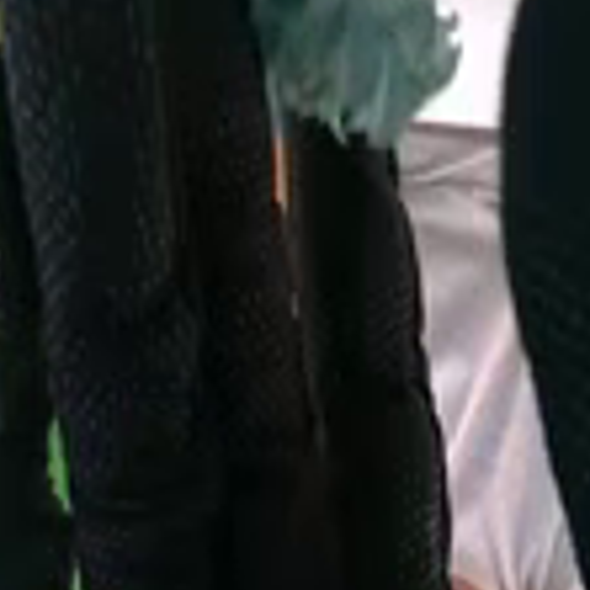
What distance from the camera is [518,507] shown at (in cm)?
73.9

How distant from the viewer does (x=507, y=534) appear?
745mm

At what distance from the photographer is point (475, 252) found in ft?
2.40

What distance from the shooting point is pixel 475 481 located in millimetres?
745

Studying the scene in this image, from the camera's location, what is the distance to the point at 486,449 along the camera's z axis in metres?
0.74

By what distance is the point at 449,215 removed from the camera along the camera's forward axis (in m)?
0.74

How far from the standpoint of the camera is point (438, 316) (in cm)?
73.7

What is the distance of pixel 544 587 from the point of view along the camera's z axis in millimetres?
746

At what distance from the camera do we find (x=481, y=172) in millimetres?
737
